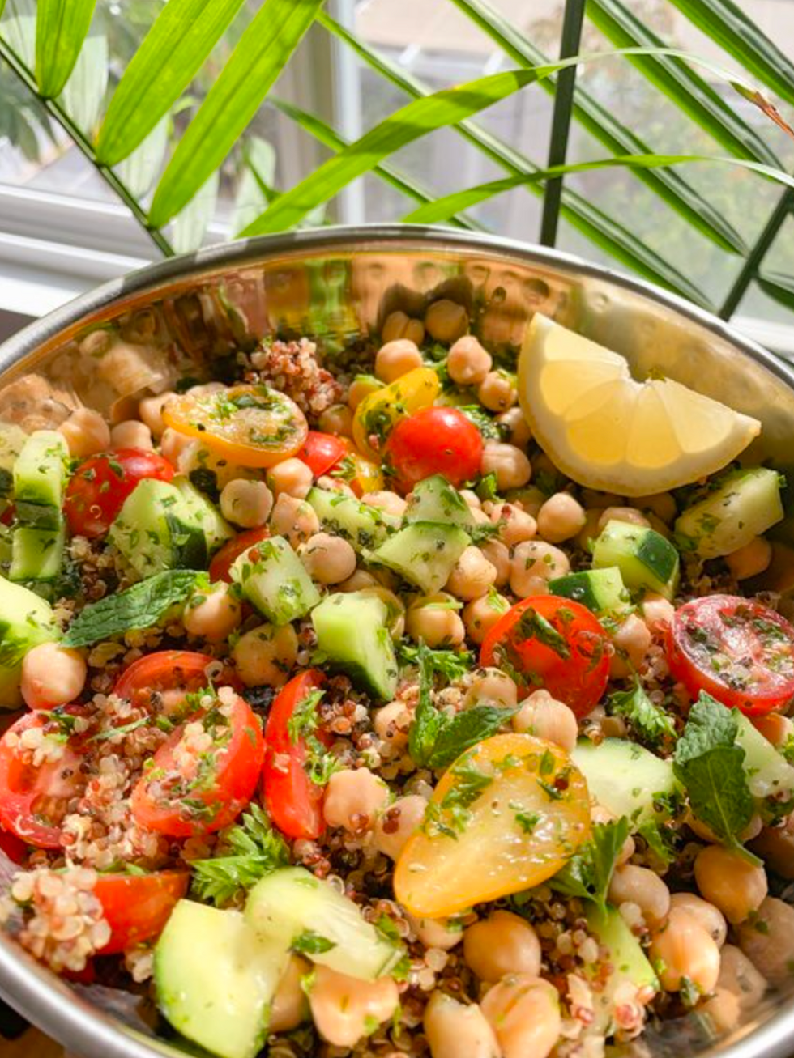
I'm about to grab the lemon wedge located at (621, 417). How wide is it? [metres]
0.021
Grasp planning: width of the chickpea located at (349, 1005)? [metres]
0.010
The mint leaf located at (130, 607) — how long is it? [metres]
0.025
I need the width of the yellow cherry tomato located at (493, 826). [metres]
0.021
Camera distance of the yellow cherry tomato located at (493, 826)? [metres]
0.232
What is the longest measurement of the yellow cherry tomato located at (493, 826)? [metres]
0.032
